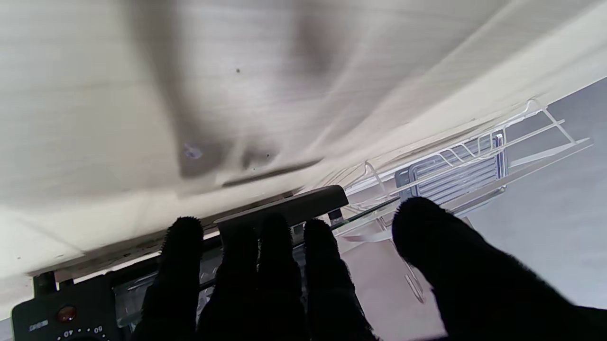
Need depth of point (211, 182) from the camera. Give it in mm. Maybe 175 mm.
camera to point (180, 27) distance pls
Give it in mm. It's 56 mm away.
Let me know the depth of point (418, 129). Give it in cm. 29.5 cm or so.
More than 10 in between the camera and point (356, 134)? No
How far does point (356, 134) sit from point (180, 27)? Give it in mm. They're about 169 mm apart.
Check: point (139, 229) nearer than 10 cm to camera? No
